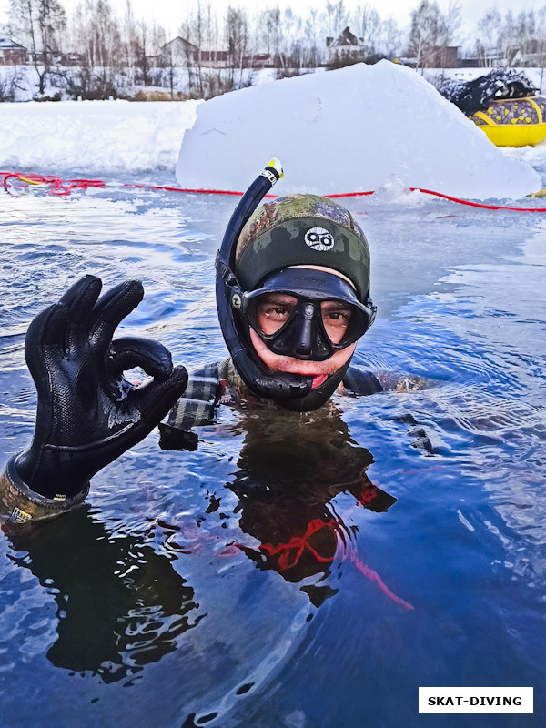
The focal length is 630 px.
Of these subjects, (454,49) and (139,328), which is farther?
(454,49)

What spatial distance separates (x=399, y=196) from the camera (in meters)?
8.66

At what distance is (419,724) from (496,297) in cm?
398

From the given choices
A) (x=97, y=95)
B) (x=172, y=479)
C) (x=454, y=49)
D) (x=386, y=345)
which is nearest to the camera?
(x=172, y=479)

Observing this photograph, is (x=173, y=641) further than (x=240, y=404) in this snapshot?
No

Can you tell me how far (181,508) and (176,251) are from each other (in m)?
4.52

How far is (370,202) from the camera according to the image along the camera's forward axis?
8.57m

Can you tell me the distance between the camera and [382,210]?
8125 mm

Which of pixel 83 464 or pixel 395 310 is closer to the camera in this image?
pixel 83 464

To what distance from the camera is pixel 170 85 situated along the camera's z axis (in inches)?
1576

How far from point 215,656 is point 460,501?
1.02m

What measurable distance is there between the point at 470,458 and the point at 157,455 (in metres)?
1.18

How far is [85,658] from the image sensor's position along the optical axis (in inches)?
54.2

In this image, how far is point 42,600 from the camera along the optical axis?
1555mm

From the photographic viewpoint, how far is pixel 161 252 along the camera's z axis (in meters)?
6.14

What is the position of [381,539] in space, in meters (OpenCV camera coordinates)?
(0.32, 0.51, 1.83)

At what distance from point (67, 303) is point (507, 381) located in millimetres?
2401

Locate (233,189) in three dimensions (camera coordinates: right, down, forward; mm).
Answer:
(-608, -2678, 9609)

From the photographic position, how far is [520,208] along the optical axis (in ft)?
26.4

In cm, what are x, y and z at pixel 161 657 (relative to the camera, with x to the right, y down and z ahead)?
(-25, 65, 138)

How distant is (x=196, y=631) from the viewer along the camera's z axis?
145 cm

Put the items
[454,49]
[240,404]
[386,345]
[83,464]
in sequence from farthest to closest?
[454,49] > [386,345] > [240,404] > [83,464]

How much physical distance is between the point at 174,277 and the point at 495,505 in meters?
3.86
